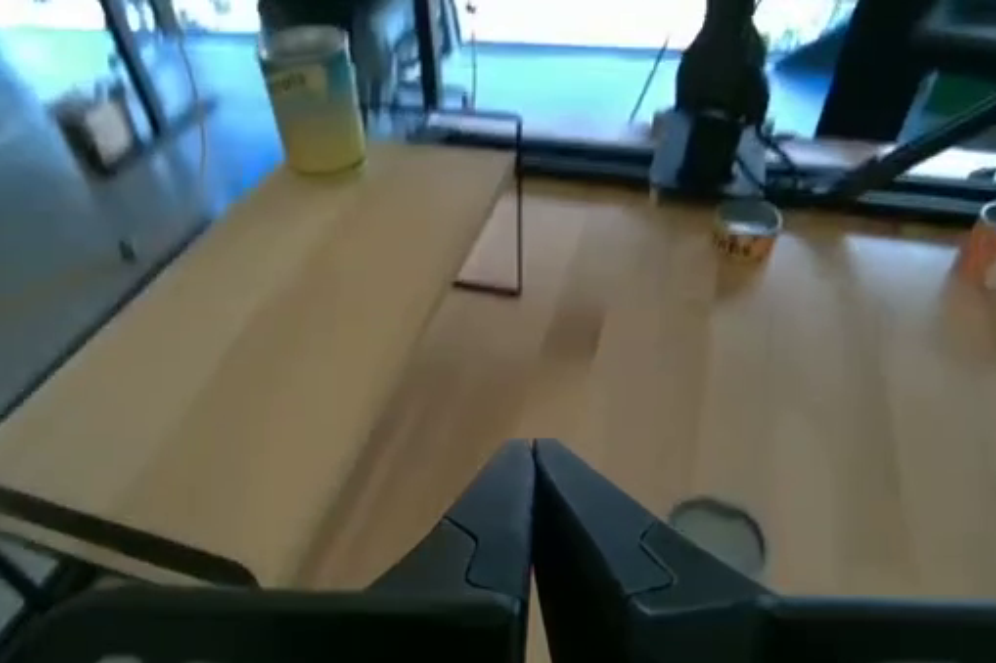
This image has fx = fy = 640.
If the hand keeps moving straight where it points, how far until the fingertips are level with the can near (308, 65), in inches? Roughly 15.6 in
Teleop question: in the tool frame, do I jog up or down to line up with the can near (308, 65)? Up
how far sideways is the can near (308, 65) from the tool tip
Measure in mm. Left 125 mm
